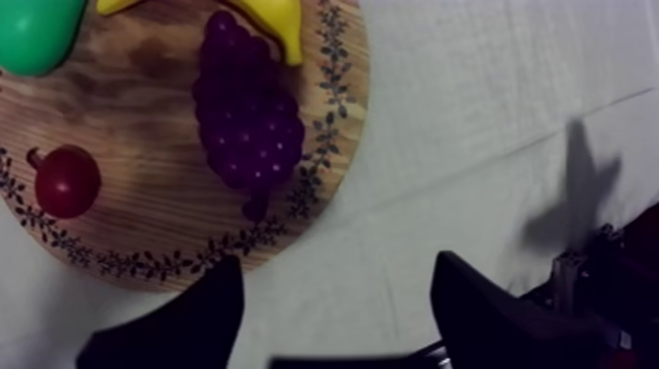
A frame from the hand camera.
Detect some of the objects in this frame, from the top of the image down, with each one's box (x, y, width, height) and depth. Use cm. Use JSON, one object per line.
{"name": "round wooden board", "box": [0, 0, 369, 290], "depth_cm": 26.7}
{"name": "red toy fruit", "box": [27, 145, 74, 74], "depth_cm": 20.8}

